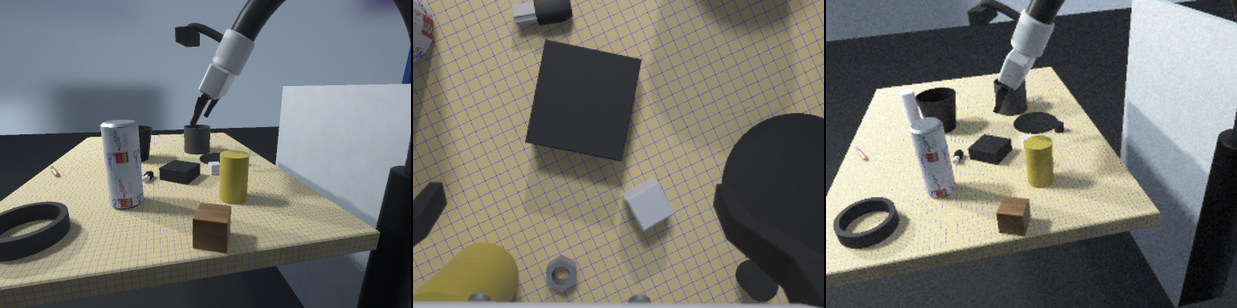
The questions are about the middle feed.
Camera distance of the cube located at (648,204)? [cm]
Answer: 23.8 cm
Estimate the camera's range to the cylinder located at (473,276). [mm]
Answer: 203 mm
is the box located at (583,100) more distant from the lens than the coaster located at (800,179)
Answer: No
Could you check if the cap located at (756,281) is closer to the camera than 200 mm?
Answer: No
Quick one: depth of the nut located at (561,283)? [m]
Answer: 0.255 m
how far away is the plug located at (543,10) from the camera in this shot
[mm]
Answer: 236 mm
